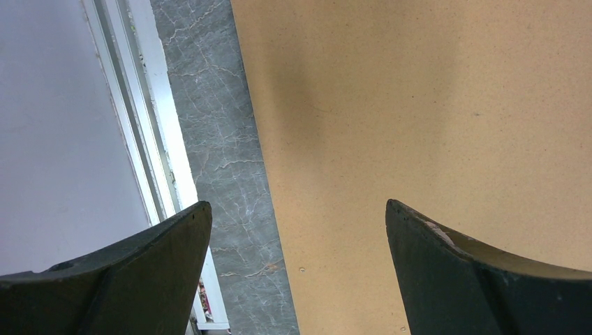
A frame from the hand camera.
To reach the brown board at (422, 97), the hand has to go right.
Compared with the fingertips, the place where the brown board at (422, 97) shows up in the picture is higher.
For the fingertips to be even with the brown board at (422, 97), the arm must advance 3.3 in.
